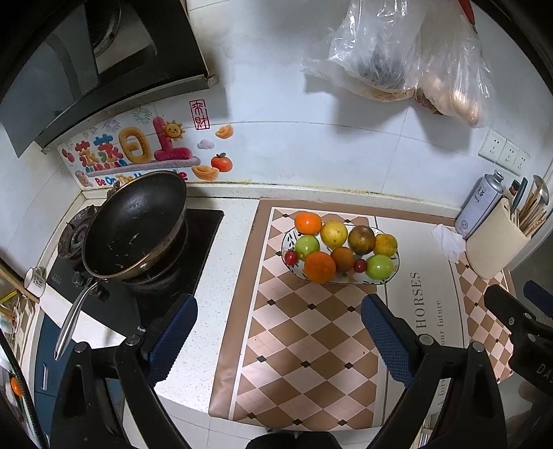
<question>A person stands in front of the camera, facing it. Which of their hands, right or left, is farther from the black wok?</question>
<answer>left</answer>
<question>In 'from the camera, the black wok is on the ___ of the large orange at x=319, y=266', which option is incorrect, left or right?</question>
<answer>right</answer>
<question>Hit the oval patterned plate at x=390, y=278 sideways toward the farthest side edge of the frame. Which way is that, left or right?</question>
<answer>left</answer>
